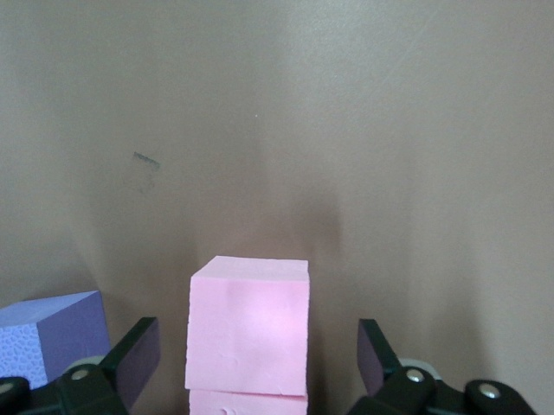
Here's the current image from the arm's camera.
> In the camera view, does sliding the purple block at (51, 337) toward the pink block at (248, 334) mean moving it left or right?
right
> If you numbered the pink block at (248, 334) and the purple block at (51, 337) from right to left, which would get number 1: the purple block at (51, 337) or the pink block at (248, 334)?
the pink block
